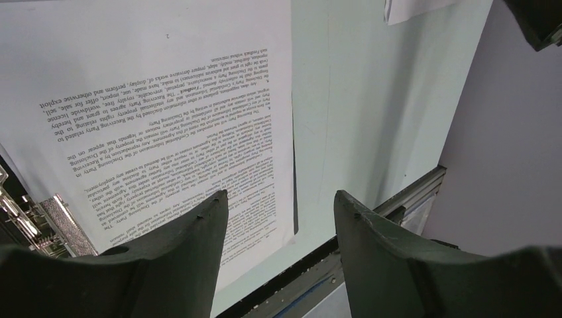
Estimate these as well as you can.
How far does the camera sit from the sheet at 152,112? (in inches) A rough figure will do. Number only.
8

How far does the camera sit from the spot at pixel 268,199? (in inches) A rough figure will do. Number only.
13

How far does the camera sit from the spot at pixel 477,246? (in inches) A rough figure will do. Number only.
30

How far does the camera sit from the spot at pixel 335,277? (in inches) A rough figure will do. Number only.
21

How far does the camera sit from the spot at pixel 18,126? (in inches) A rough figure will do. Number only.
6

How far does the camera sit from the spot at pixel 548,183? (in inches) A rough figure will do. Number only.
23

